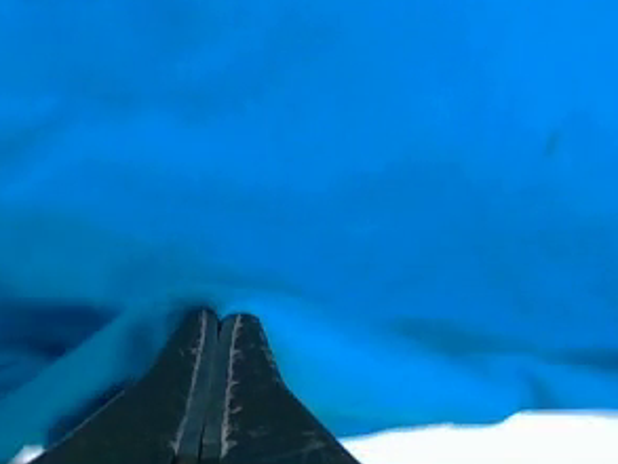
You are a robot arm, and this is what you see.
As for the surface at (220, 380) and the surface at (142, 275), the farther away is the surface at (142, 275).
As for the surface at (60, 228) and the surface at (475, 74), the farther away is the surface at (475, 74).
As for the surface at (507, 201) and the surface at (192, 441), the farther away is the surface at (507, 201).
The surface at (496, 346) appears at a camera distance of 37 centimeters.
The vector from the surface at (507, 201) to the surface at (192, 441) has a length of 27 centimeters.
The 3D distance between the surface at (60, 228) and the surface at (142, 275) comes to 3 centimeters.
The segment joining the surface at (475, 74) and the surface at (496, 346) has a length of 12 centimeters.
